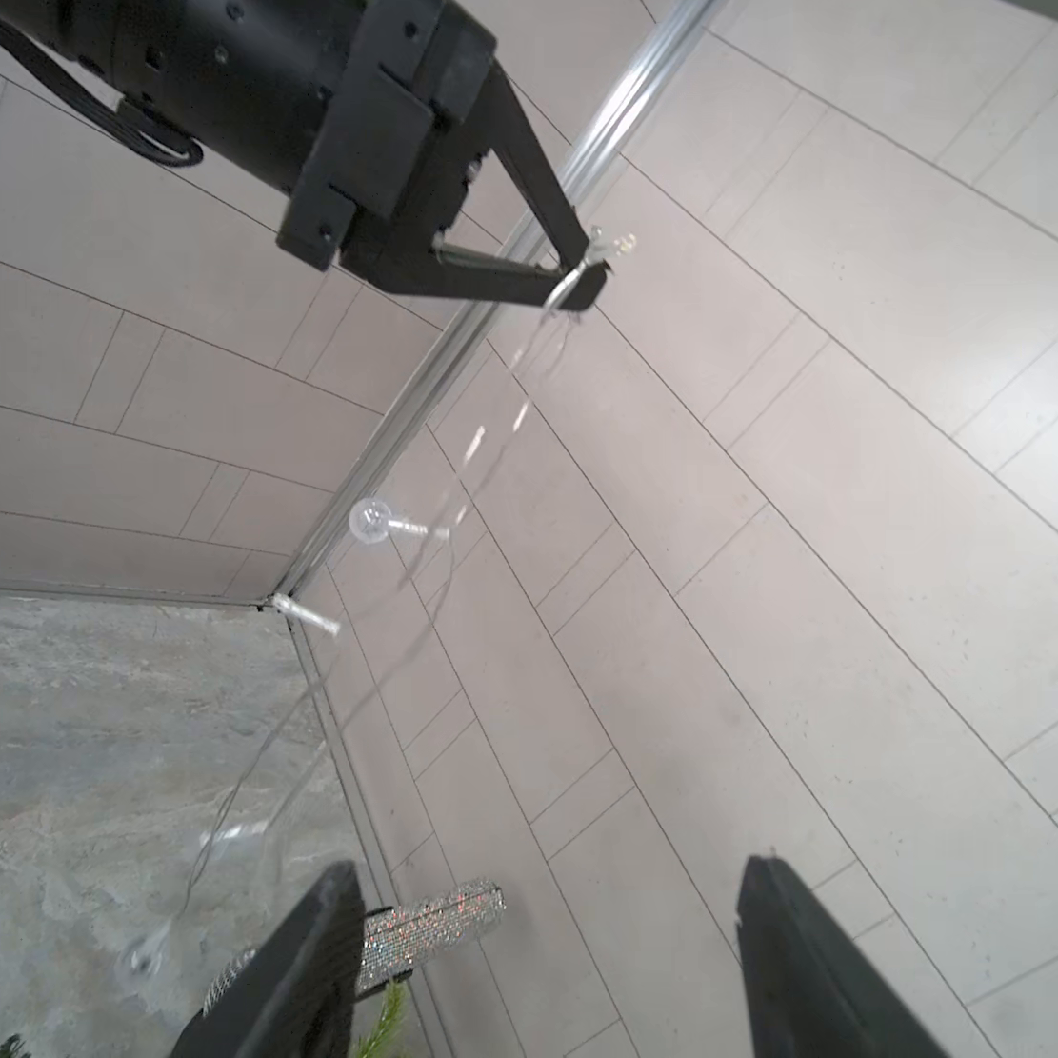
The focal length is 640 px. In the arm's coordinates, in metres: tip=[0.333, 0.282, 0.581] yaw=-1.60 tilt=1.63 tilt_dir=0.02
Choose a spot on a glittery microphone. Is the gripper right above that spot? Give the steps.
Glittery microphone: pixel (438, 913)
Where the gripper would land: below the picture
Error right in the picture ≈ 0.150 m
Error up in the picture ≈ 0.263 m
Picture right, in the arm's axes = (cos(yaw), sin(yaw)) = (cos(-1.60), sin(-1.60)) = (-0.029, -1.000)
Picture up, in the arm's axes = (-sin(yaw), cos(yaw)) = (1.000, -0.029)
Move = error right × picture right + error up × picture up = 0.150 × (-0.029, -1.000) + 0.263 × (1.000, -0.029) = (0.259, -0.158) m
Target = tip + move = (0.333, 0.282) + (0.259, -0.158) = (0.592, 0.124) m
Length of the move = √(0.259² + (-0.158)²) = 0.303 m
Lined up (within 0.02 m)? 0.303 ≥ 0.02, so no
